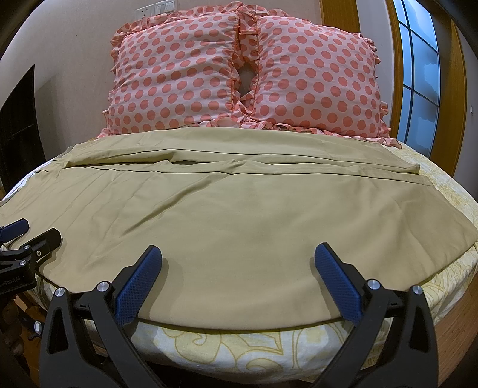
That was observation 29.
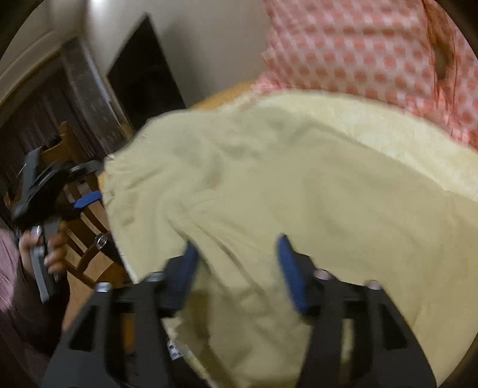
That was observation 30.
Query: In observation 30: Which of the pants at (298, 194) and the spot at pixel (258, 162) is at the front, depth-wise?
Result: pants at (298, 194)
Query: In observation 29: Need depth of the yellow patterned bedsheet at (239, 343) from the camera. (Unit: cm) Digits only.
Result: 6.7
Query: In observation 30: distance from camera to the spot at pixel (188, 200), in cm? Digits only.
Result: 17.2
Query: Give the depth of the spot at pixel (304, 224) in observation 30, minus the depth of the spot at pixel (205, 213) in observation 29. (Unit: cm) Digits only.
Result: -2.7
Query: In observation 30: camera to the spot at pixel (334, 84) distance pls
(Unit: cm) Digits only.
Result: 30.7
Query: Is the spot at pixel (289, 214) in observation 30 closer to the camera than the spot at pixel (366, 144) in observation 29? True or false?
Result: True.
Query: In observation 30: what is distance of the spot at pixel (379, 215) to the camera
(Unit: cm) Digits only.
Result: 10.9
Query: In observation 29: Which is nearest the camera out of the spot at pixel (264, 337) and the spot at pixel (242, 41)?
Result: spot at pixel (264, 337)
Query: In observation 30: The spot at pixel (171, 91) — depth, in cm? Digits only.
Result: 70.4
